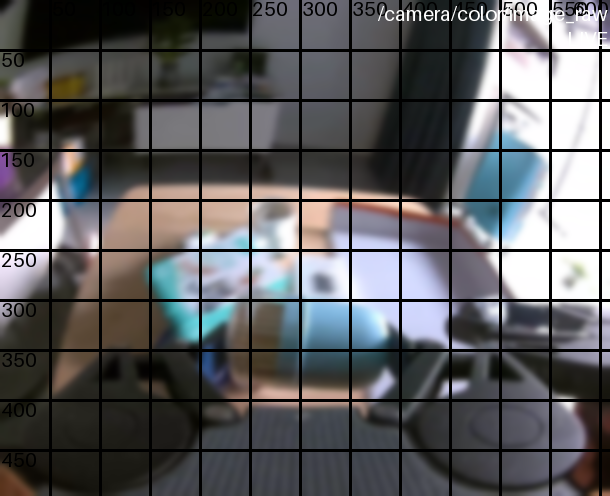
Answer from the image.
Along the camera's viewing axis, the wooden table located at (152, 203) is 39.7 cm out.
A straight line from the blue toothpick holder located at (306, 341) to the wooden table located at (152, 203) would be 38.9 cm long.
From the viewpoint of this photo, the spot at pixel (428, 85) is 119.1 cm away.
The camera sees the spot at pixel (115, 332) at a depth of 21.2 cm.
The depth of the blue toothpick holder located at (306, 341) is 10.4 cm.
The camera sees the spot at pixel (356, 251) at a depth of 38.2 cm.
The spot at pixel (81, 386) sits 5.6 cm from the camera.
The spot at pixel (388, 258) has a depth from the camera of 38.0 cm.
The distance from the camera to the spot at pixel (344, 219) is 40.2 cm.
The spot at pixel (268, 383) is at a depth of 10.6 cm.
